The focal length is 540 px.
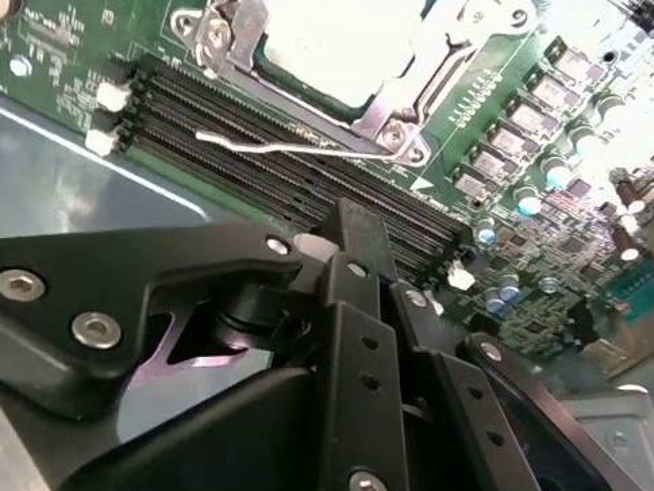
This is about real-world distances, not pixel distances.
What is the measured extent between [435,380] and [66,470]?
0.061 meters

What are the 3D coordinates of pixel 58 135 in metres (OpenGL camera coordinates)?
(-0.108, 0.044, -0.213)

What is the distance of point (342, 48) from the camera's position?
177 mm

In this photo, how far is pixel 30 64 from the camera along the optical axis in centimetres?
20.3

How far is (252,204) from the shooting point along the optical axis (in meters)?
0.227

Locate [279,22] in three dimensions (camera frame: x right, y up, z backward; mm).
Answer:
(-16, 72, -174)

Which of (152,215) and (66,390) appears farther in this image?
(152,215)

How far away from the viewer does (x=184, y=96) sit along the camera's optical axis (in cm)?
20.0

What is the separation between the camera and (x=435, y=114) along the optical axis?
0.195 metres

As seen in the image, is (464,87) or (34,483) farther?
(464,87)

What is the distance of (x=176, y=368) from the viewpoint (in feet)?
0.330

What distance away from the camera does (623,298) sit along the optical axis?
227mm

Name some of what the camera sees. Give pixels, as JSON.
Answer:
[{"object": "thin wire lever", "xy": [288, 149]}]

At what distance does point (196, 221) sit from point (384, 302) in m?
0.119

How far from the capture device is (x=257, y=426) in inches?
2.89

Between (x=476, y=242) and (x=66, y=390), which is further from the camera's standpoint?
(x=476, y=242)

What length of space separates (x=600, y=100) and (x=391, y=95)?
0.231 ft

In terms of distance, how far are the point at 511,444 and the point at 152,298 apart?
0.203 ft
